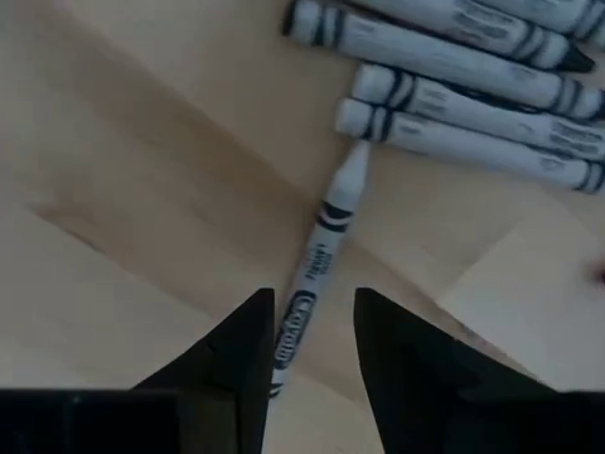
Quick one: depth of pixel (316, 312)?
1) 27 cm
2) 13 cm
2
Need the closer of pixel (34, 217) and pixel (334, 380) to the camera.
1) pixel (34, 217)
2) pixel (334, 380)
1
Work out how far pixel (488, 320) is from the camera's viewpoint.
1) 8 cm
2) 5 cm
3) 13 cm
3
